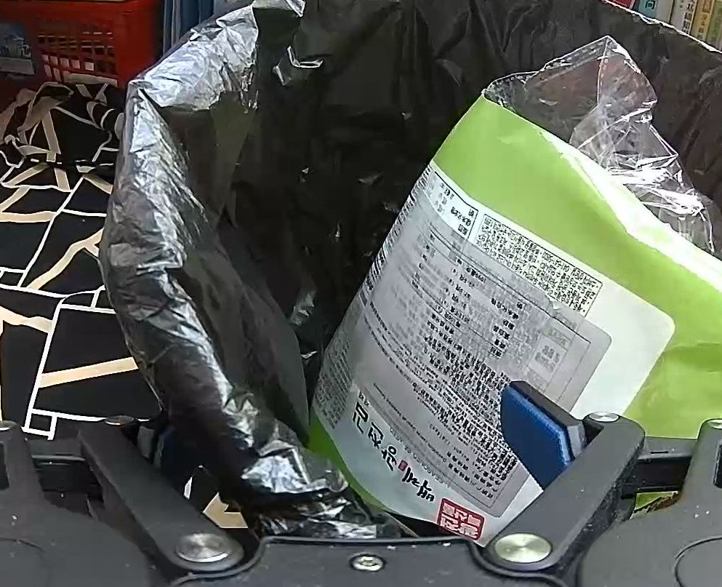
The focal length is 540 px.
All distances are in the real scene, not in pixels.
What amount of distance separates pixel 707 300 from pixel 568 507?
0.277 feet

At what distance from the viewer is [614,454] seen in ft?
0.270

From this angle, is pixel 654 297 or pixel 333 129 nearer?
pixel 654 297

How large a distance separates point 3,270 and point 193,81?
1.046 feet

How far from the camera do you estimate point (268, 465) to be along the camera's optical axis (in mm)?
86

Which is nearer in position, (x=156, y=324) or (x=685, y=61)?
(x=156, y=324)

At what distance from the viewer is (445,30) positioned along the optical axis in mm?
235

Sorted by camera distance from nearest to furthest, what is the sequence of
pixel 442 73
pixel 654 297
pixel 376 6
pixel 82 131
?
pixel 654 297 < pixel 376 6 < pixel 442 73 < pixel 82 131

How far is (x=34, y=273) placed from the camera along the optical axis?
0.343 metres

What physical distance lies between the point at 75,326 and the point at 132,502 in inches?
11.85

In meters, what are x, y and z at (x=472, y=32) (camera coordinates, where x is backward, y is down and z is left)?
(-0.239, -0.127, -0.055)

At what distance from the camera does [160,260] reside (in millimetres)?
89

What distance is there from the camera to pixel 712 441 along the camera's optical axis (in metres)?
0.081

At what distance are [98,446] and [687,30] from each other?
0.459 m

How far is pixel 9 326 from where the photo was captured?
0.313 meters

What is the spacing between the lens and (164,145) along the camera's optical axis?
0.334 ft

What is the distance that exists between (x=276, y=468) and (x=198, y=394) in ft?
0.059

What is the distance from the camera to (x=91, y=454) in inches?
3.14

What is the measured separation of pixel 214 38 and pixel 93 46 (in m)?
0.361

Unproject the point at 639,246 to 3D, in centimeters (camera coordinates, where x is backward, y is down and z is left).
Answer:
(-13.1, -1.2, -7.5)

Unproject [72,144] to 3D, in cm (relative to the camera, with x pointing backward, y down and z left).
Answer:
(-42.3, -13.0, 26.0)

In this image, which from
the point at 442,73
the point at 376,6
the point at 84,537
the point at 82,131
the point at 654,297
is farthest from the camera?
the point at 82,131

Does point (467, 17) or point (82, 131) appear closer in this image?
point (467, 17)
